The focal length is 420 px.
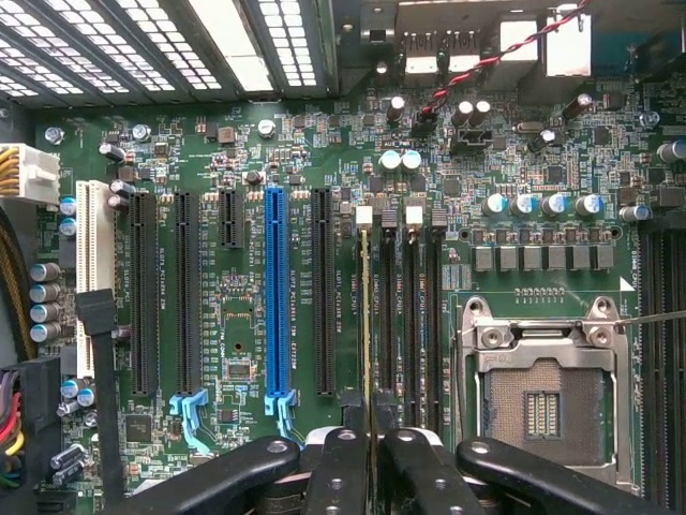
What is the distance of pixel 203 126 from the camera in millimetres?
193

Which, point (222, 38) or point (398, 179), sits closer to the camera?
point (222, 38)

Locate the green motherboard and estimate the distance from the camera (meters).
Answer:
[247, 161], 0.193 meters

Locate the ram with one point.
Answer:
[364,322]

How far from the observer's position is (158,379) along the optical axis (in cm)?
19.3

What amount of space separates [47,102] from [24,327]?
103 millimetres

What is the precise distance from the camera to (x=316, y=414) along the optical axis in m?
0.19

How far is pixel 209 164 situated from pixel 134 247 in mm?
50

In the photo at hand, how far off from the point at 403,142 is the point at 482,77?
0.138ft

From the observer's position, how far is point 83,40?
0.461 feet

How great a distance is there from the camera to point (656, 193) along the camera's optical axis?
0.18 meters

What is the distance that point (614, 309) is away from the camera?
0.18m

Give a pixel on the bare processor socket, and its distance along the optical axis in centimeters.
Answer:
(542,402), 18.3 centimeters

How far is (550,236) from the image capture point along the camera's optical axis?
0.19 metres

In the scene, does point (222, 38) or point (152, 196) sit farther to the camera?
point (152, 196)

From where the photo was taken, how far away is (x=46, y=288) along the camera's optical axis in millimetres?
190

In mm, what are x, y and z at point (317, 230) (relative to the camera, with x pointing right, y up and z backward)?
(-10, 14, -185)

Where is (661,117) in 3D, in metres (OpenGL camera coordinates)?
(0.143, 0.065, -0.186)

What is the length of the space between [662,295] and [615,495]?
0.445 ft
